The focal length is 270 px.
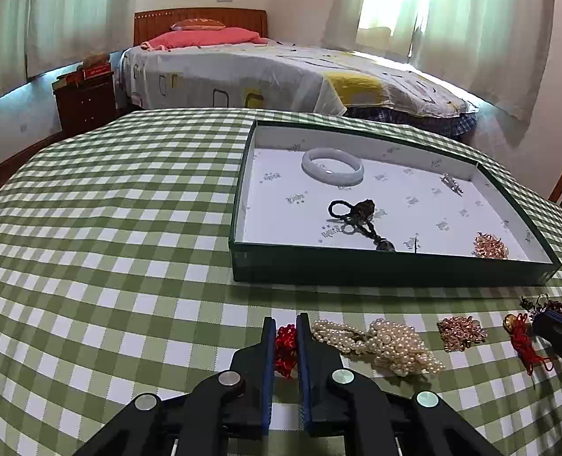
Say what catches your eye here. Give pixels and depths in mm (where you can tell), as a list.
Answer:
- bed [283, 70]: 600 mm
- red knotted cord [285, 349]
- dark cord pendant [360, 219]
- green tray [389, 268]: 163 mm
- pale jade bangle [332, 166]

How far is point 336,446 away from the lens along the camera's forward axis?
9.8 centimetres

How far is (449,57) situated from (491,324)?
1824 mm

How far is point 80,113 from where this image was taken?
1.44 m

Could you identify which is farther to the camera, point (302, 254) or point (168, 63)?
point (168, 63)

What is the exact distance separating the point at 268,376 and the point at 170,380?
0.08m

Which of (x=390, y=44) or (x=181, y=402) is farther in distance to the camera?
(x=390, y=44)

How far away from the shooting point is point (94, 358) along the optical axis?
0.383ft

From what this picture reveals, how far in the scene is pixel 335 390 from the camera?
0.215 feet

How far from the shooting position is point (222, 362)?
13.0 centimetres

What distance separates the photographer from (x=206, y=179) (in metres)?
0.26

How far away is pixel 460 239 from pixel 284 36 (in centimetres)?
279.9

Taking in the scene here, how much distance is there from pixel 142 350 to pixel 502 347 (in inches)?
9.79

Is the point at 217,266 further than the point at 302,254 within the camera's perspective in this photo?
Yes

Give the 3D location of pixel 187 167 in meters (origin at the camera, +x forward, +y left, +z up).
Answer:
(0.281, 0.101, 0.067)

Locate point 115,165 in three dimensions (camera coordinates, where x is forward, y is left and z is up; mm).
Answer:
(283, 201, 81)

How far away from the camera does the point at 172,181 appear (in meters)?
0.26

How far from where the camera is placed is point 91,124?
1.55 metres
